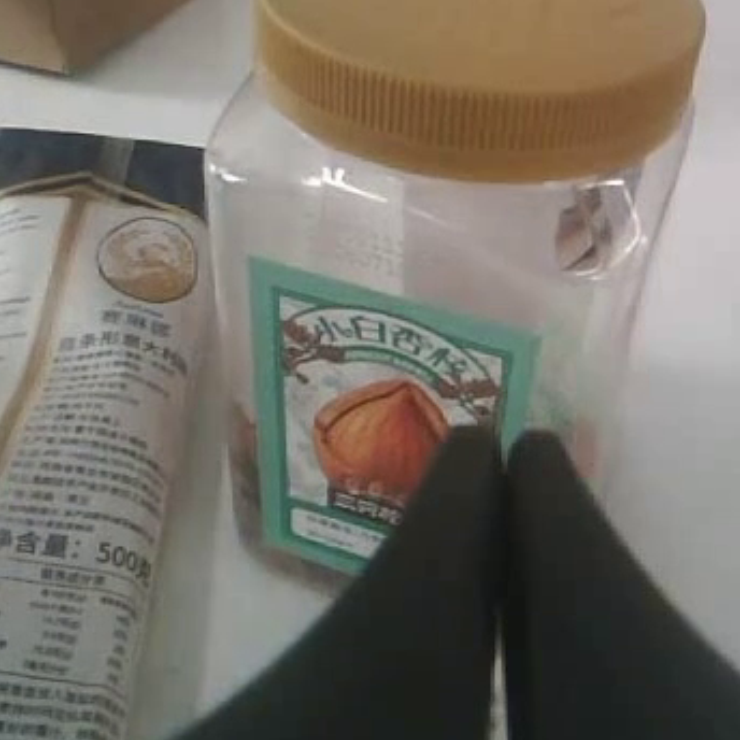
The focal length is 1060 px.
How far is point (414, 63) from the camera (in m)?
0.17
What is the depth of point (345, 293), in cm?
20.5
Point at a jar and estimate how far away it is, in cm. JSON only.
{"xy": [444, 162], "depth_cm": 17.8}
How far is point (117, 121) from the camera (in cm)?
45.3
